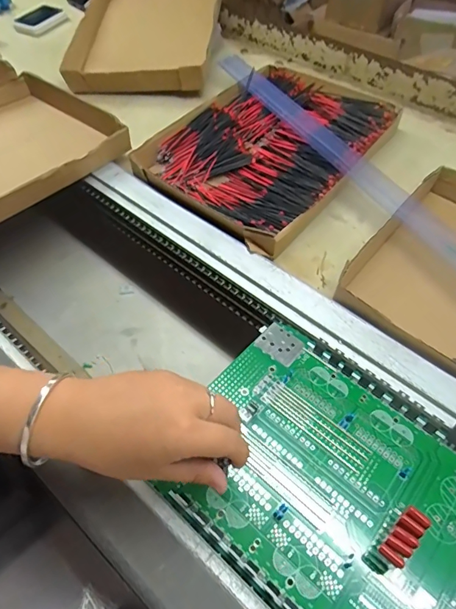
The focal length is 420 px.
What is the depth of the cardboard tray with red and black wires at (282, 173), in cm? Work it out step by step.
Edge pixels: (130, 163), (399, 110)
True size ≈ 35.6 cm
Apparent size = √((399 - 130)² + (163 - 110)²) = 274 px
Depth = focal length · true size / apparent size = 420 · 35.6 / 274 = 54.6 cm
